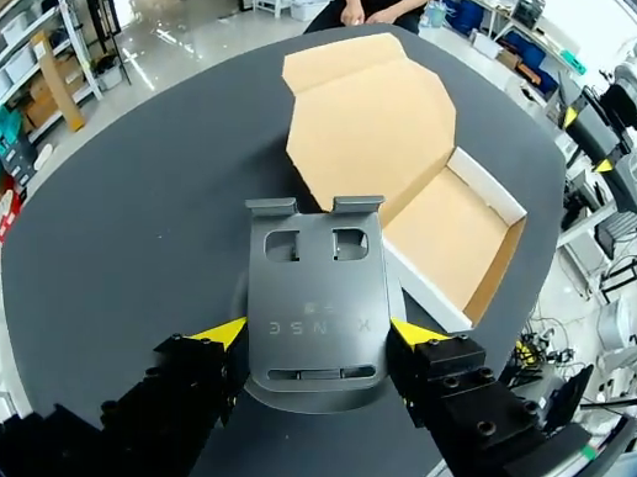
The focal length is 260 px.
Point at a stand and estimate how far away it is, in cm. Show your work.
Position in the image: (317, 300)
Endpoints: (248, 303), (390, 304)
Span in pixels = sqrt((390 - 248)^2 + (304 - 303)^2) = 142 px
Real span: about 5.6 cm
Distance from the camera = focal length * real span / span in pixels = 260 * 5.6 / 142 = 10.3 cm
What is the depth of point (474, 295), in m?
0.26
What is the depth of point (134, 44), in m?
1.90
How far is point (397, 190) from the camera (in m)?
0.26
